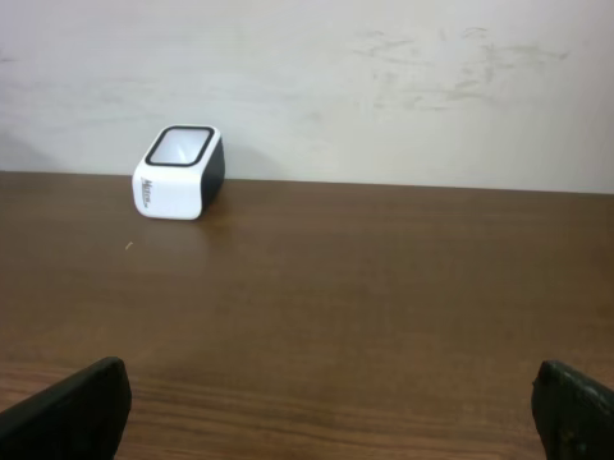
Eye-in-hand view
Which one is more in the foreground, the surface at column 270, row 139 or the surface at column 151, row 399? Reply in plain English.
The closer one is the surface at column 151, row 399.

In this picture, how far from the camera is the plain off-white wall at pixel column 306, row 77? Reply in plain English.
Around 56.6 cm.

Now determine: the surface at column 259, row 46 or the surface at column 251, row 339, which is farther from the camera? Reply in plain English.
The surface at column 259, row 46, I'd say.

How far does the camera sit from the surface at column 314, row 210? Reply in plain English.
The camera is 55.3 cm from the surface at column 314, row 210.

